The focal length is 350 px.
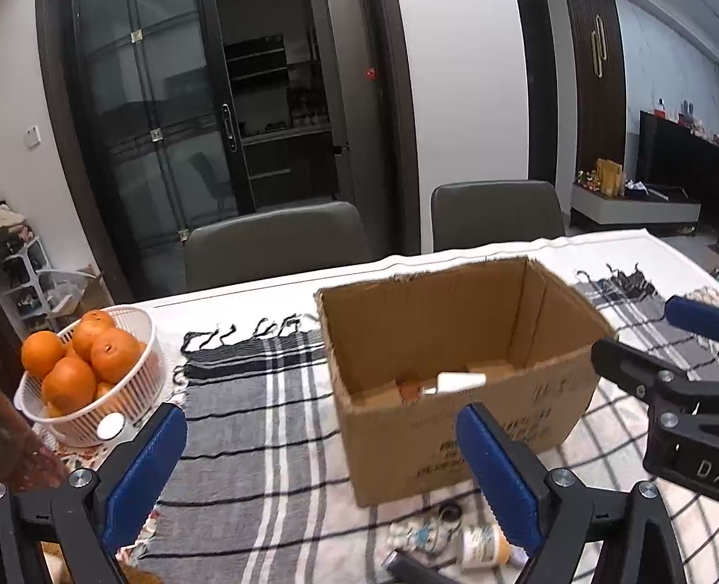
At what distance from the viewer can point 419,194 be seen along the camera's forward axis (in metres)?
1.478

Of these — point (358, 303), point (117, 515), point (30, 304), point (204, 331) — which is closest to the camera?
point (117, 515)

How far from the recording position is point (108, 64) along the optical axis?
96.6cm

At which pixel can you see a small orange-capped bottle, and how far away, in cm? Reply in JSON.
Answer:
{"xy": [483, 545], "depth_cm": 20.0}

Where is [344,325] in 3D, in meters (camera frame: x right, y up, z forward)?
(-0.015, -0.032, 0.333)

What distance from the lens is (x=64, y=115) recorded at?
965mm

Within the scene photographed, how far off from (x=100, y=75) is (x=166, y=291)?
1175 millimetres

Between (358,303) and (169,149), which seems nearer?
(358,303)

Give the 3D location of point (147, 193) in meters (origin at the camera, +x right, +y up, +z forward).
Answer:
(-0.961, 0.471, 1.335)

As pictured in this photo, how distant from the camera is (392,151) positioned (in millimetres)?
1460

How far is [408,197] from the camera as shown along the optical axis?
147.3 centimetres

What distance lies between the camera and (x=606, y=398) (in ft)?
1.106

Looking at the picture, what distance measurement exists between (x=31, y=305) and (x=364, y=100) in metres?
1.900

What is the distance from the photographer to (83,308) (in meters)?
1.221

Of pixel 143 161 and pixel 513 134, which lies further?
pixel 513 134

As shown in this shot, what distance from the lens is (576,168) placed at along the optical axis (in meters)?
2.324

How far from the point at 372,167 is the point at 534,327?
55.46 inches

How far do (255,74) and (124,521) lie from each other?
357.3cm

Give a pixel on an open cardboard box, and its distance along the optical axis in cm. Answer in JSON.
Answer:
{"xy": [408, 443], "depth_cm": 21.9}
